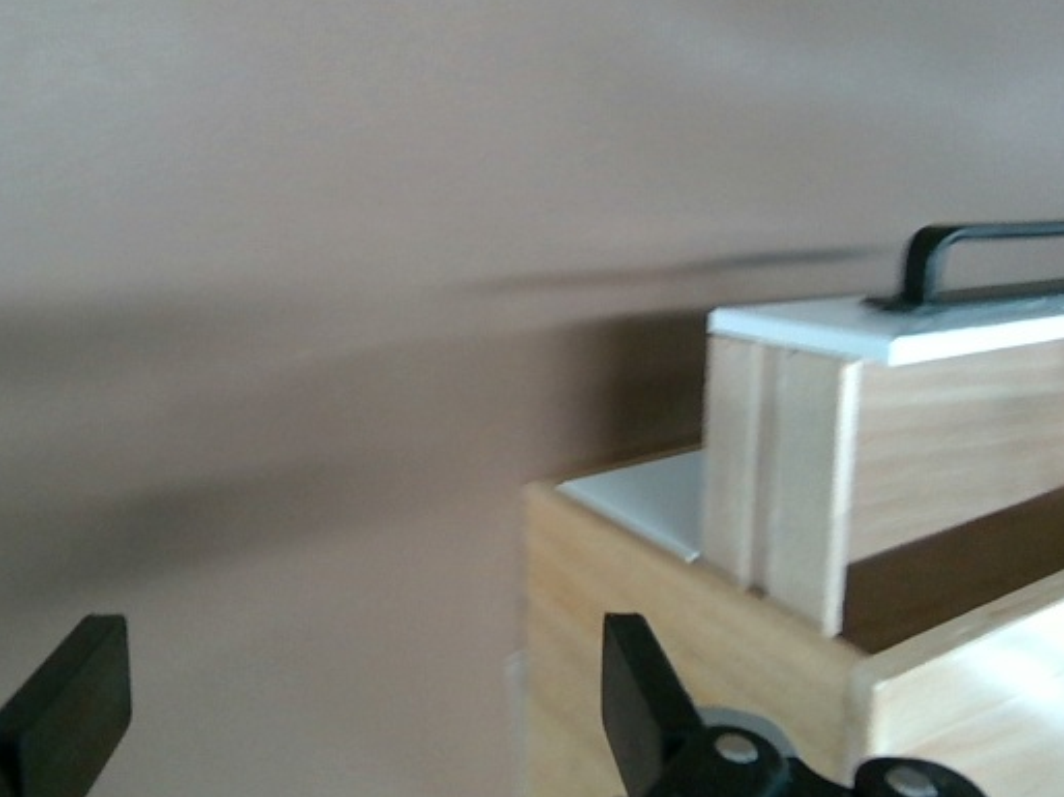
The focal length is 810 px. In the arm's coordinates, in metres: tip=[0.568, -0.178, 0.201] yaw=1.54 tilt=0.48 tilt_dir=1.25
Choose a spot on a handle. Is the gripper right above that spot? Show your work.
Handle: at (924, 257)
Going straight down, the gripper lands at: (181, 386)
Offset right in the picture: about 0.293 m
Offset up in the picture: about 0.046 m
Picture right, in the arm's axes = (cos(yaw), sin(yaw)) = (cos(1.54), sin(1.54)) = (0.031, 1.000)
Picture up, in the arm's axes = (-sin(yaw), cos(yaw)) = (-1.000, 0.031)
Move = offset right * picture right + offset up * picture up = 0.293 * (0.031, 1.000) + 0.046 * (-1.000, 0.031) = (-0.037, 0.294) m
Target = tip + move = (0.568, -0.178) + (-0.037, 0.294) = (0.531, 0.116) m
Length of the move = sqrt((-0.037)^2 + 0.294^2) = 0.296 m
Lined up (within 0.02 m)? 0.296 >= 0.02, so no
